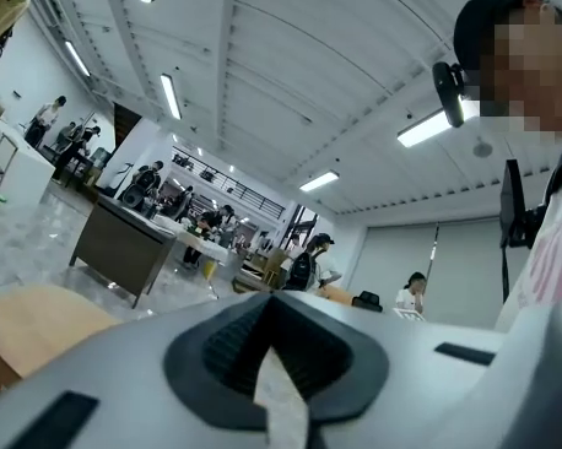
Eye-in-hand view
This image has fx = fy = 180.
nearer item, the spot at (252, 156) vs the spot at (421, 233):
The spot at (421, 233).
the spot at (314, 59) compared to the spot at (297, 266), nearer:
The spot at (314, 59).
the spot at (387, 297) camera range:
3.08 m.
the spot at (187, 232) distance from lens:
2.63 m.
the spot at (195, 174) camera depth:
3.91 m.
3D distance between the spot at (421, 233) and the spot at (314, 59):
3.13 m.
